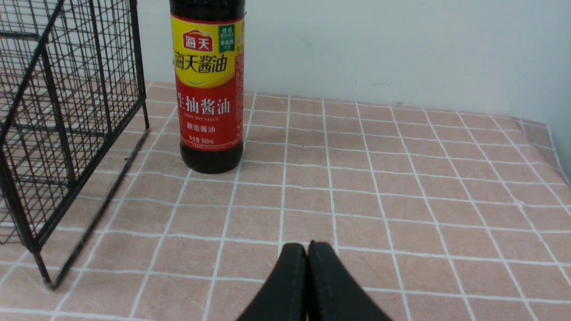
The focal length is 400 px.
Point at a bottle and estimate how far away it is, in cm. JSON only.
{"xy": [208, 89], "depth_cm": 34.7}
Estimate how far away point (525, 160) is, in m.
0.516
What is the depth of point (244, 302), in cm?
30.2
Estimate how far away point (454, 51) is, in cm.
57.5
